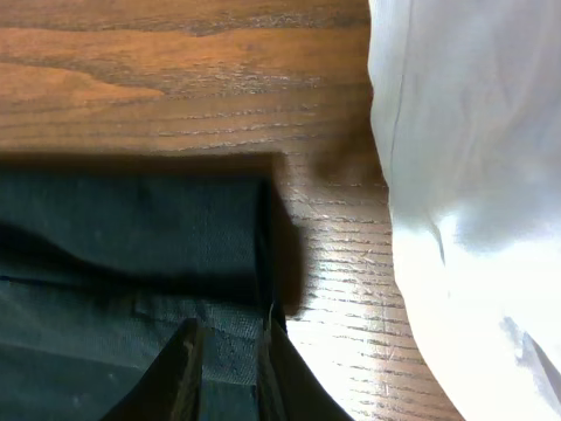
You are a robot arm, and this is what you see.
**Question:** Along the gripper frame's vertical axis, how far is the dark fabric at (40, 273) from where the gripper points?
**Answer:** down 0.028 m

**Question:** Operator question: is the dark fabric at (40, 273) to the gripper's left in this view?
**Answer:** yes

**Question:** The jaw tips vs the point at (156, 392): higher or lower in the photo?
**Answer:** higher

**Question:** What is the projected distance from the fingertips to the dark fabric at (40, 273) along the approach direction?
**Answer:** 0.073 m

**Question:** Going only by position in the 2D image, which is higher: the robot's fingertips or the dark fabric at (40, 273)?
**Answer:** the dark fabric at (40, 273)

